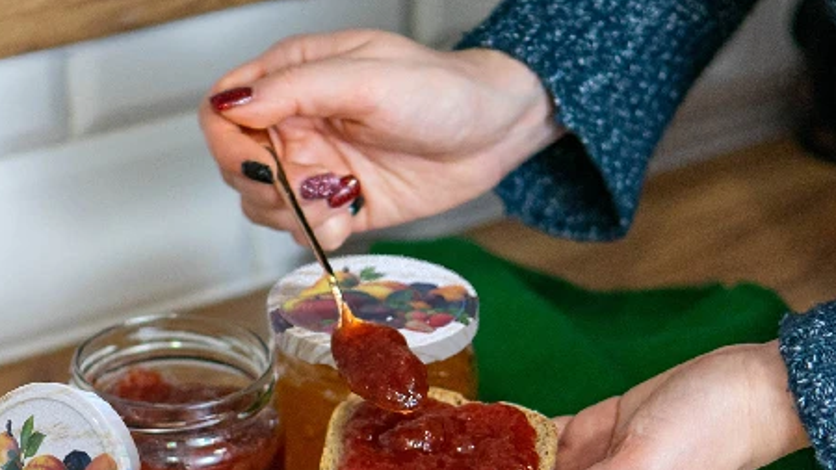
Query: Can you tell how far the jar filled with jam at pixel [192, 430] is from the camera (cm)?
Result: Around 87.6 centimetres.
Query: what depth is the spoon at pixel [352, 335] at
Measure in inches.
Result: Close to 35.5 inches.
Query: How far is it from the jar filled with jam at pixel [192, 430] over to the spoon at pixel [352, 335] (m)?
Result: I'd say 0.072 metres.
